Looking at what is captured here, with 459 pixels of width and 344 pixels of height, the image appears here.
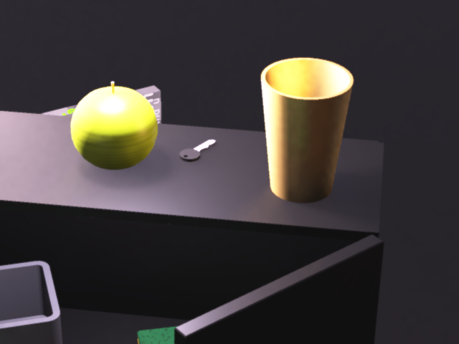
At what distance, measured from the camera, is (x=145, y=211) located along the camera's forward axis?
1.023 meters

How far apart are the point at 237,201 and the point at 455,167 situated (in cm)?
318.2

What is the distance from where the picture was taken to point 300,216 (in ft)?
3.344

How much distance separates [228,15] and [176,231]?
13.300 ft

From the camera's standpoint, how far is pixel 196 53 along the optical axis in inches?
191.72

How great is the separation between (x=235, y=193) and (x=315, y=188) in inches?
2.81

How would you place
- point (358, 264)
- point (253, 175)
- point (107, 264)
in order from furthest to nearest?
point (107, 264), point (253, 175), point (358, 264)

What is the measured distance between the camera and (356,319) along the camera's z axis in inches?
39.85

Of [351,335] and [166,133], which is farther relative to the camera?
[166,133]

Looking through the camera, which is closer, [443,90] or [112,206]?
[112,206]

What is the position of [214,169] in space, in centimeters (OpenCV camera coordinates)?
(-1.3, -0.2, 108.4)

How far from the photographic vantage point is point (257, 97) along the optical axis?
4551mm

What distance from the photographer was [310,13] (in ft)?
17.163

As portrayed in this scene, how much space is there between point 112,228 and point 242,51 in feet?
12.194

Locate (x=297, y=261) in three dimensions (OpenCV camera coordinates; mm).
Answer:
(69, 90, 1211)

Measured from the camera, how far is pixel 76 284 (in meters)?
1.264

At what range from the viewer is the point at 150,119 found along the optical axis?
3.467ft

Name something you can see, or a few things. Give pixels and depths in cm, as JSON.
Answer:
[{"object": "key", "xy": [195, 152], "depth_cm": 110.3}]
